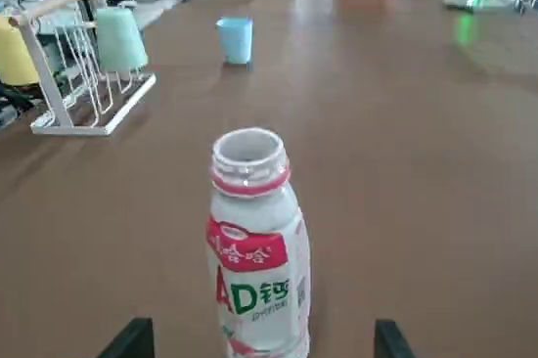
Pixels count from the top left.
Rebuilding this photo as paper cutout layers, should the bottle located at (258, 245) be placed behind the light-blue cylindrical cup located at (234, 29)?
no
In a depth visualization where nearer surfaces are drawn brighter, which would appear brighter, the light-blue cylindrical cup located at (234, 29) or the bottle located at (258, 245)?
the bottle
